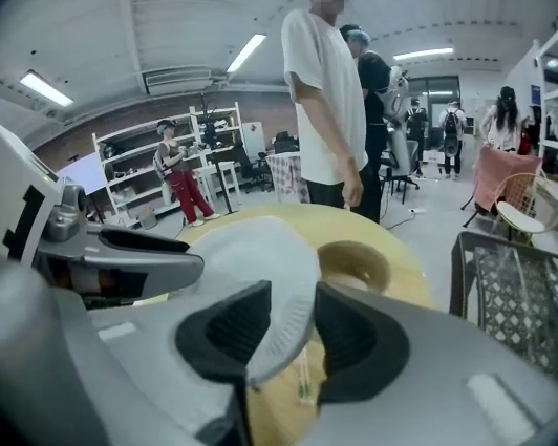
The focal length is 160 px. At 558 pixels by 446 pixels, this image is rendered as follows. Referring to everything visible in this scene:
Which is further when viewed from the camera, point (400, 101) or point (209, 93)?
point (209, 93)

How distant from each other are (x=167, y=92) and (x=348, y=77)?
158.25 inches

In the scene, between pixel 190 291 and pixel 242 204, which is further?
pixel 242 204

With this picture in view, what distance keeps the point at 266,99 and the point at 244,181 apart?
2598 mm

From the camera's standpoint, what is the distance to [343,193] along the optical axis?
0.440 meters

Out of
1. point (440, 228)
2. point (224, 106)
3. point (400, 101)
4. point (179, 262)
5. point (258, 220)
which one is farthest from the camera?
point (224, 106)

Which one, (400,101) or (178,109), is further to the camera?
(178,109)

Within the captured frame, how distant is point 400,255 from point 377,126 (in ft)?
3.079

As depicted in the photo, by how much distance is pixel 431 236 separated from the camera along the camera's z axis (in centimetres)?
110.2

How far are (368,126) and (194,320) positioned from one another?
113.0cm

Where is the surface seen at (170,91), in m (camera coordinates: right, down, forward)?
(-2.414, -2.704, 2.393)

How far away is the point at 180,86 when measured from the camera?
2329mm

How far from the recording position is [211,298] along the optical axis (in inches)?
2.97

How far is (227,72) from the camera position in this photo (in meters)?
2.673

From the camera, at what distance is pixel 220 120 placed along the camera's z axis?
3140 millimetres

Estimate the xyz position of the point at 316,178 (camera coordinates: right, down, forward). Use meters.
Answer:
(0.139, -0.165, 0.566)

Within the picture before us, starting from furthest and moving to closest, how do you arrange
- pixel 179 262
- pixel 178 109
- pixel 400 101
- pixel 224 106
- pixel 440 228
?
pixel 224 106, pixel 178 109, pixel 440 228, pixel 400 101, pixel 179 262

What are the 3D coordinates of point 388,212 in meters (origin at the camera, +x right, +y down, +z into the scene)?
(1.296, -0.102, 1.623)

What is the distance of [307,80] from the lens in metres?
0.325

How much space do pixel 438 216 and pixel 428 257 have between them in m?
0.809

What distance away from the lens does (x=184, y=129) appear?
2.960 m

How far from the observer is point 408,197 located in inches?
71.88

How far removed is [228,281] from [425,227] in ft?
6.147
